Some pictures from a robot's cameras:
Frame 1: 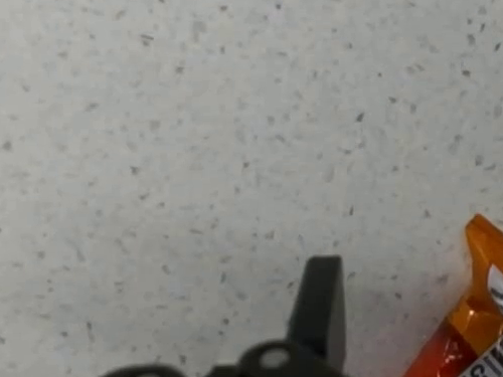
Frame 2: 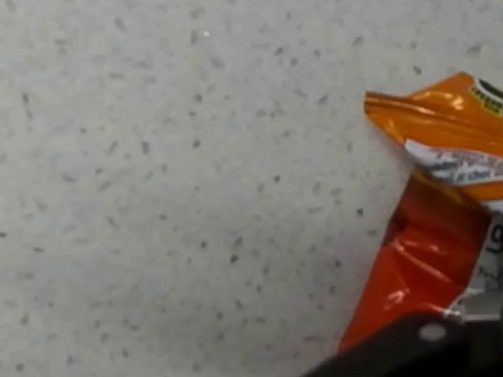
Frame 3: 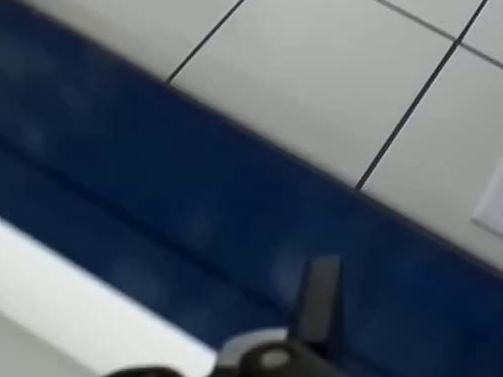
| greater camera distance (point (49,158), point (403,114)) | point (403,114) |
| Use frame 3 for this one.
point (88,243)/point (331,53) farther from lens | point (331,53) |
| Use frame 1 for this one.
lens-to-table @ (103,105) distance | 227 millimetres |
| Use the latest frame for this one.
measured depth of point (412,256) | 249 millimetres |
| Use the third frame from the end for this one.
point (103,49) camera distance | 224 millimetres |
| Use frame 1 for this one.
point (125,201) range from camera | 232 millimetres |
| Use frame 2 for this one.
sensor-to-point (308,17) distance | 180 millimetres |
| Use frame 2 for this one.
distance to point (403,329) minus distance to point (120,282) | -87 millimetres |
